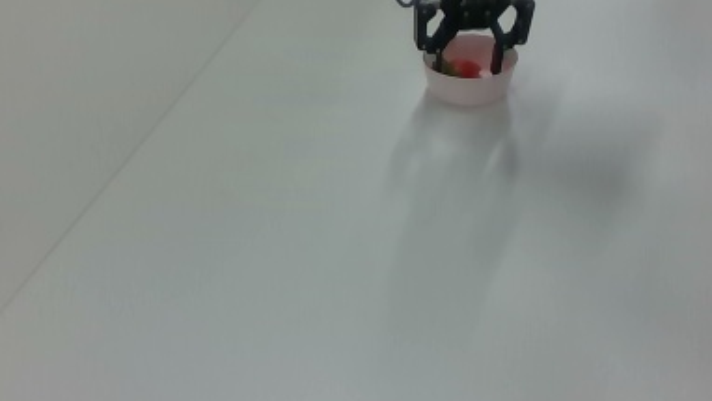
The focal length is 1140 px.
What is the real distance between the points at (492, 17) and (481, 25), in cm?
1.9
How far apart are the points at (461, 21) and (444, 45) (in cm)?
3.8
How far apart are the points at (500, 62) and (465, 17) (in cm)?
8.7
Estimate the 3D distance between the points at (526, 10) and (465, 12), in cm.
7.7
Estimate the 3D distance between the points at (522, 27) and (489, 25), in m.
0.044
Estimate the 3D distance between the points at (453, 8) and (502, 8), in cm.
5.8
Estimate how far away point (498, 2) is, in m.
1.342
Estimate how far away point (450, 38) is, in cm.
136.1
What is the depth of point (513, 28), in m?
1.387
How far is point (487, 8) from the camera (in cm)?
133.8
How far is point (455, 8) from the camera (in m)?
1.342
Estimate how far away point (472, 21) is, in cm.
135.5
